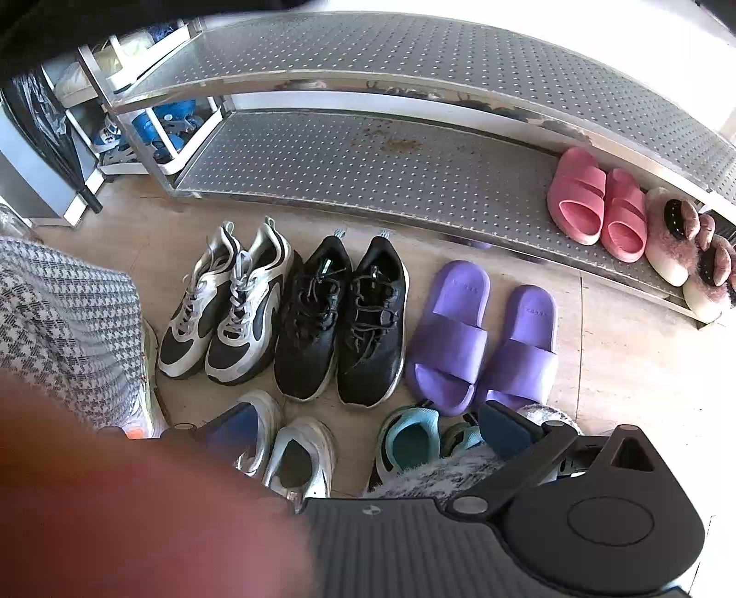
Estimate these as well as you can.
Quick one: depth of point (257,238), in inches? 19.4 in
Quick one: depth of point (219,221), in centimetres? 62.7 cm
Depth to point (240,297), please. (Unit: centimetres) 47.4 cm
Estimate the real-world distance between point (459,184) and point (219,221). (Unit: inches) 18.7 in
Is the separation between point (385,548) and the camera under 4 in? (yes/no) yes
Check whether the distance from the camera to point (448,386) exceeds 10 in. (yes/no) yes
